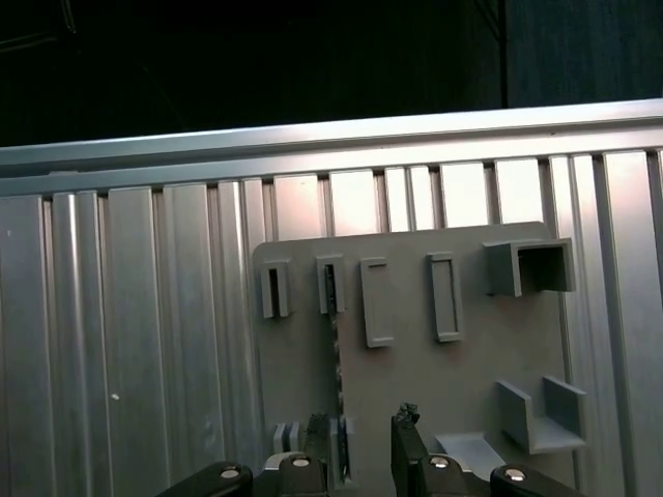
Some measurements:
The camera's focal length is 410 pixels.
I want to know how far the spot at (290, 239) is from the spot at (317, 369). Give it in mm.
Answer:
91 mm.
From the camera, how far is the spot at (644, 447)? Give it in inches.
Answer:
11.3 in.
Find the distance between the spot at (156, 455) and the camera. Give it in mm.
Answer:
284 mm.
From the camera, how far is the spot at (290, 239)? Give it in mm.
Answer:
289 mm.
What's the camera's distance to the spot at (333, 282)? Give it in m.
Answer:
0.264 m.
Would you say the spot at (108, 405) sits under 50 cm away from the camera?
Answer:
Yes.
